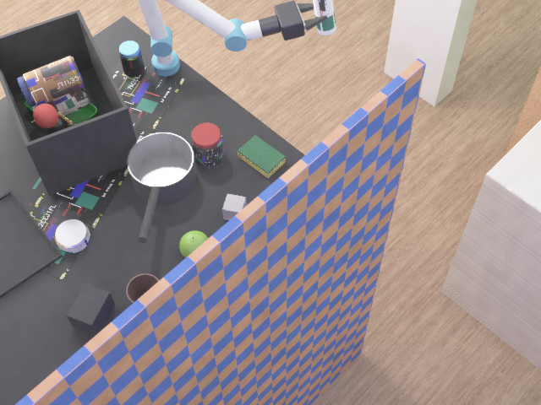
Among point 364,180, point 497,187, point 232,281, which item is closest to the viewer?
point 232,281

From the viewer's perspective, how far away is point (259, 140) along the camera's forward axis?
213.4 centimetres

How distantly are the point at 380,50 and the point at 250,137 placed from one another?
1605 mm

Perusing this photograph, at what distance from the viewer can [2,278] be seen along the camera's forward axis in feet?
6.394

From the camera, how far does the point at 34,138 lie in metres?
2.177

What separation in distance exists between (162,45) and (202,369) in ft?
3.145

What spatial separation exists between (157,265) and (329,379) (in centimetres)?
97.9

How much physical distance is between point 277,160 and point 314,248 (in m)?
0.434

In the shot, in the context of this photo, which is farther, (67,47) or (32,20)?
(32,20)

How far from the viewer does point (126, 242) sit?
2004 mm

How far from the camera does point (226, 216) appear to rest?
2019 millimetres

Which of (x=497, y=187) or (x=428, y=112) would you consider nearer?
(x=497, y=187)

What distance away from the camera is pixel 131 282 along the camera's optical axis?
1.858 meters

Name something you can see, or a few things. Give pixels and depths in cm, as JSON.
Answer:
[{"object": "jar", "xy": [131, 58], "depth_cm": 222.7}, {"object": "can", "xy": [72, 235], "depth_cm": 197.4}]

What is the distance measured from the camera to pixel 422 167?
3.244 meters

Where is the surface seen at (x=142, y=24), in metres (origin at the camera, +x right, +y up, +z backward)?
(-0.597, 0.833, -3.697)

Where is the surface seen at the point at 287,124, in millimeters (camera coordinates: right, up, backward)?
(74, 332, -3372)

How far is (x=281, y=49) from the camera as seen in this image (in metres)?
3.600
